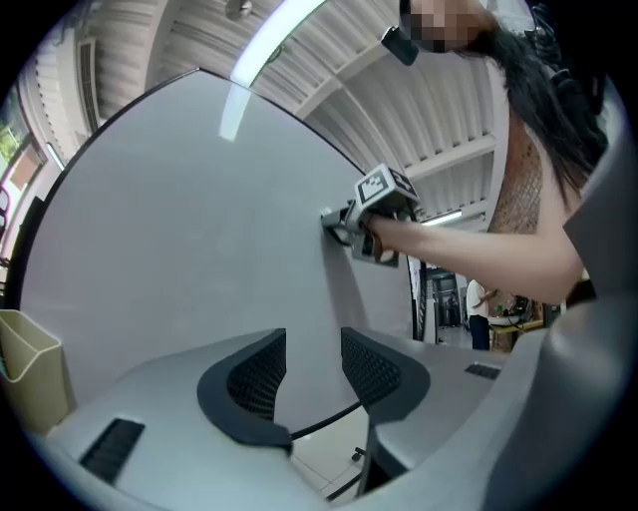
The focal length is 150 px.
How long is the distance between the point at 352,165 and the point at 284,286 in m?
0.600

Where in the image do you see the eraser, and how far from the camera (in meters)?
(333, 222), 0.310 meters

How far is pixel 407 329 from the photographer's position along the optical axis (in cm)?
58.4

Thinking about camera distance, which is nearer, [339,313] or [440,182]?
[339,313]

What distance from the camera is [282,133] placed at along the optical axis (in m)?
0.351

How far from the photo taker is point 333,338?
0.307 metres

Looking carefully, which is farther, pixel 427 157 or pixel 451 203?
pixel 451 203

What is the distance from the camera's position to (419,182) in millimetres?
1988

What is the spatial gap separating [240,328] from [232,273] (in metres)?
0.083

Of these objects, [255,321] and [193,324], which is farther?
[255,321]

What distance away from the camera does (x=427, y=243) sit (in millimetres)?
207

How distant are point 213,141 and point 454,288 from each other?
15.748ft

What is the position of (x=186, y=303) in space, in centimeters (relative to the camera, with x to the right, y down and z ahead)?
(-17.6, 6.5, 15.6)

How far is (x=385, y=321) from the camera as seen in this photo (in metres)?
0.468

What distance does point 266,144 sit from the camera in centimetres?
30.4

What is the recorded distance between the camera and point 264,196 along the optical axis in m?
0.273

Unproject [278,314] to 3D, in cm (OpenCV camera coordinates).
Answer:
(-7.0, 10.2, 24.1)

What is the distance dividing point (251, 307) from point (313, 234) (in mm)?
201
